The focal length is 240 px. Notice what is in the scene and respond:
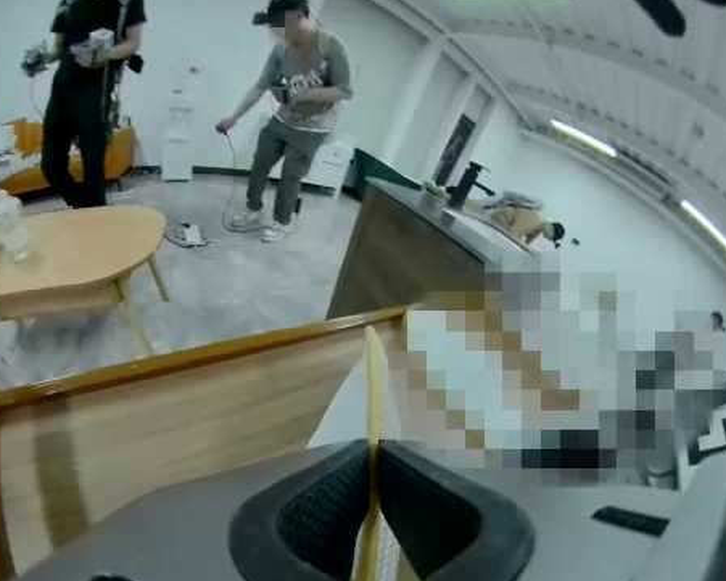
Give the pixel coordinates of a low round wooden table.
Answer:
(58, 264)

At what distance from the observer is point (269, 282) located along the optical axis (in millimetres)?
1341

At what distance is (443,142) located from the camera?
144.21 inches

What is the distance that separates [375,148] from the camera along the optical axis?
336.0 centimetres

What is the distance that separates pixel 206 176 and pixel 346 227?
1674 millimetres

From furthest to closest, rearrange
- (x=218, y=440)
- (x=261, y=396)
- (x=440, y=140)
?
1. (x=440, y=140)
2. (x=261, y=396)
3. (x=218, y=440)

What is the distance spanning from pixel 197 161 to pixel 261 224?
1.391m

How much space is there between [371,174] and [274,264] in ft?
6.860

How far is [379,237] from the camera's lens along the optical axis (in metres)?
0.681

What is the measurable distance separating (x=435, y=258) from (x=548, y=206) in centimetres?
511.9

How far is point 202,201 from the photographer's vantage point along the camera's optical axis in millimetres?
1857

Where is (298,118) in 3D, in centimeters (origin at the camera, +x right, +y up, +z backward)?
(-40.7, 110.8, -140.1)

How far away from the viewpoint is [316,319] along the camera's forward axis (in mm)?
1235

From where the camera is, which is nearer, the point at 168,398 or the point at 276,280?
the point at 168,398

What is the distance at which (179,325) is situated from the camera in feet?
2.958

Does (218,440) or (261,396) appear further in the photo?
(261,396)

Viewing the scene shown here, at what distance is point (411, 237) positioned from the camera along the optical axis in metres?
0.588

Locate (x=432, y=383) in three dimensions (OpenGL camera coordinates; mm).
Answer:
(80, -106, -259)
